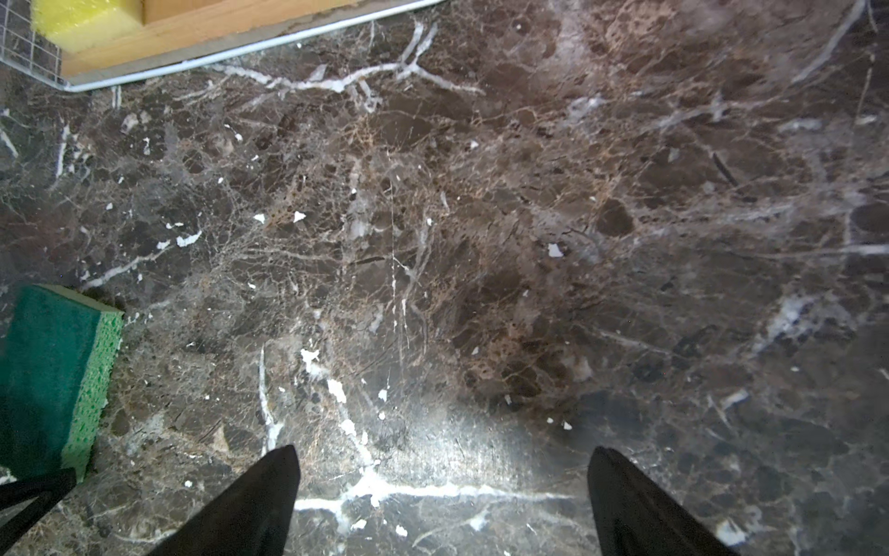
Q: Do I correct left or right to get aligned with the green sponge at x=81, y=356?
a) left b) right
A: a
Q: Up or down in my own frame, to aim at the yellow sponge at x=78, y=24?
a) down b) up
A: b
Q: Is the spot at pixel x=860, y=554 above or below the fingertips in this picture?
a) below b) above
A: a
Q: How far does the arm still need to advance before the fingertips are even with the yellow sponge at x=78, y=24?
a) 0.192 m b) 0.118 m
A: a
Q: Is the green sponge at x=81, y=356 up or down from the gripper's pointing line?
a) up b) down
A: b
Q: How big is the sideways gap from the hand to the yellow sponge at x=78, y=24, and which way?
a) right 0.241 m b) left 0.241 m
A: b
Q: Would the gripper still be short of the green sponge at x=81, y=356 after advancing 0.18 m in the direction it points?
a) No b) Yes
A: a
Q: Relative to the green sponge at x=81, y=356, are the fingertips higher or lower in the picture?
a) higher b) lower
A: b
